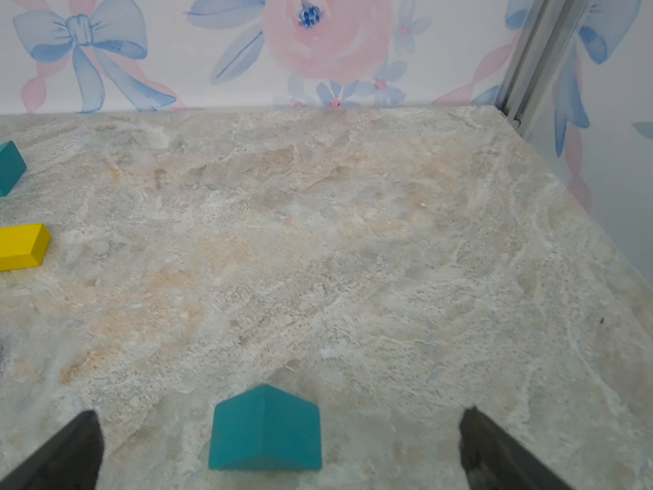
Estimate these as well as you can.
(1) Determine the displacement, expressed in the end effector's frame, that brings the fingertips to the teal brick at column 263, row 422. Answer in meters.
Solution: In the end effector's own frame, reaching the teal brick at column 263, row 422 takes a move of 0.011 m to the left, 0.067 m down and 0.050 m forward.
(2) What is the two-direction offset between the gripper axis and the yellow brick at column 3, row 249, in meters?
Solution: To center the yellow brick at column 3, row 249 on the tool axis, the gripper moves 0.205 m to the left and 0.047 m down.
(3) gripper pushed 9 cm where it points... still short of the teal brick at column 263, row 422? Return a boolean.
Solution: False
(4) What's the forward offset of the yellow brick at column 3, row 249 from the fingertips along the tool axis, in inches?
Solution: Looks like 6.4 in.
